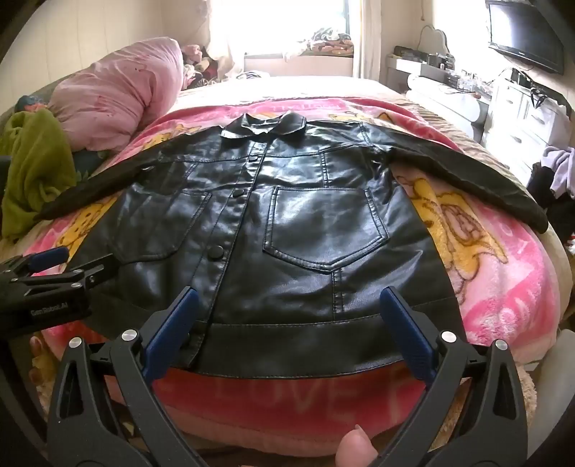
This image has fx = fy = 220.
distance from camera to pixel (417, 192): 29 centimetres
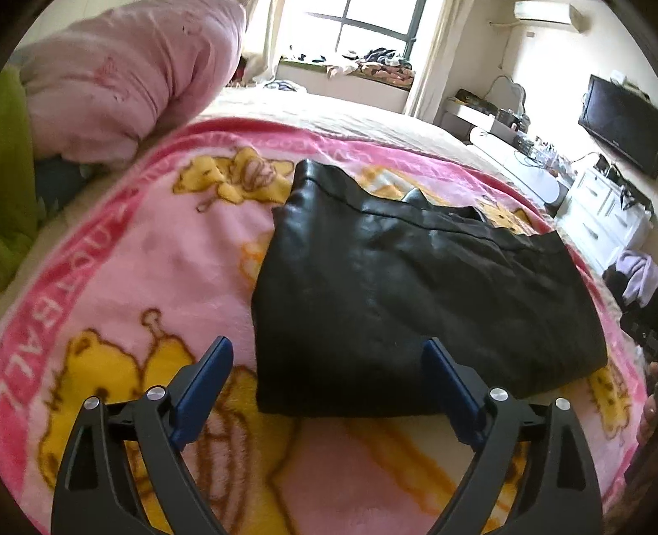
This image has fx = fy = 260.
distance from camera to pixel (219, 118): 52 centimetres
